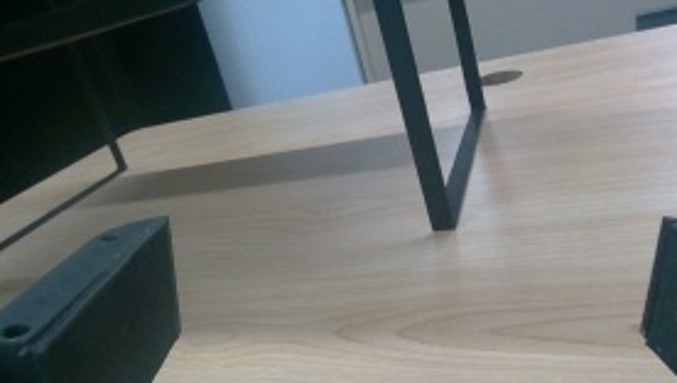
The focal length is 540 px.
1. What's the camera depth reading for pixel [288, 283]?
Approximately 24.2 centimetres.
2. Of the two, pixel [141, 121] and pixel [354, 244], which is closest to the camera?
Pixel [354, 244].
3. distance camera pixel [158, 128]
Approximately 73.2 centimetres.
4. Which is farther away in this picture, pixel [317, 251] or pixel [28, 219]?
Pixel [28, 219].
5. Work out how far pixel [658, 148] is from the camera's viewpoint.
Approximately 25.9 centimetres.
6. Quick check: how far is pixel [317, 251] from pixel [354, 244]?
Approximately 1.9 centimetres.
